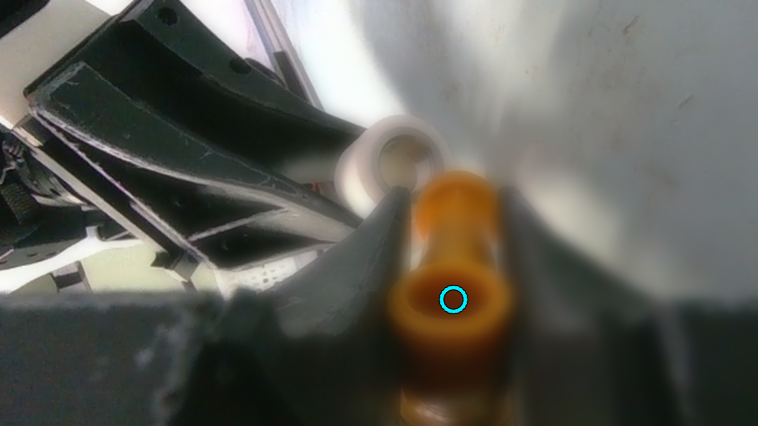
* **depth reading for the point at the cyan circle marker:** 10.6 cm
